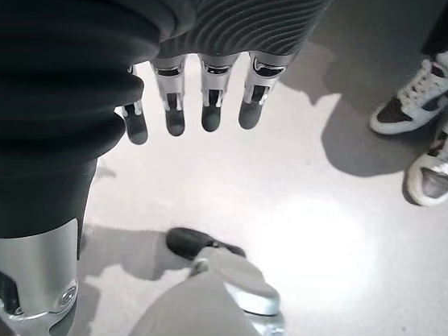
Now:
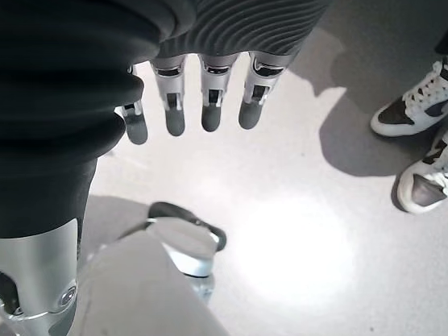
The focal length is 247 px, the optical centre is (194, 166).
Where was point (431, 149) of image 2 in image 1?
[434, 141]
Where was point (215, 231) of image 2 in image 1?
[235, 251]
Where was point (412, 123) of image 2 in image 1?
[411, 120]
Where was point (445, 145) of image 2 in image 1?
[447, 136]
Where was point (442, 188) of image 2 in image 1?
out of view
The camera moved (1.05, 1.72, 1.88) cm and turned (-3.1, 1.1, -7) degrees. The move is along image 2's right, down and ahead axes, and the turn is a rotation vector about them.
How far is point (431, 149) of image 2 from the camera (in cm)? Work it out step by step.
In image 1: (434, 141)
Lens distortion: small
With the camera's turn undone = (434, 141) rotated by (3.1, -1.1, 7) degrees = (428, 157)
Parallax in y = 157 - 149 = 8 px, too small to triangulate
Depth by eye ≈ 55.3 cm
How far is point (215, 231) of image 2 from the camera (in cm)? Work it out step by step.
In image 1: (235, 251)
Lens distortion: small
With the camera's turn undone = (235, 251) rotated by (3.1, -1.1, 7) degrees = (220, 240)
Parallax in y = 240 - 231 = 9 px, too small to triangulate
Depth by eye ≈ 56.4 cm
